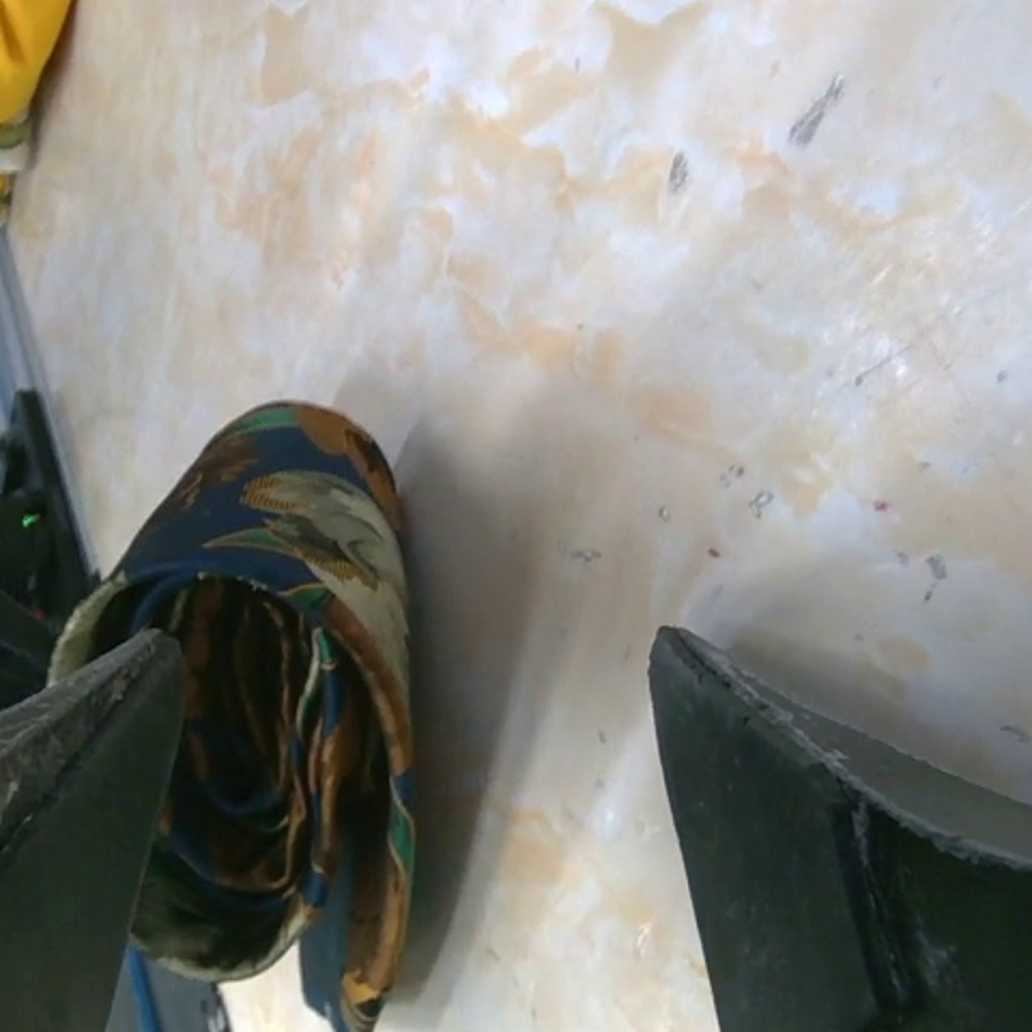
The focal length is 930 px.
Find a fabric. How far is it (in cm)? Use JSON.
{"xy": [261, 568], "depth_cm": 16.3}
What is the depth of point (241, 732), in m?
0.222
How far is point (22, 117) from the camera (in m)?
0.499
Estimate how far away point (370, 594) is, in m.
0.173
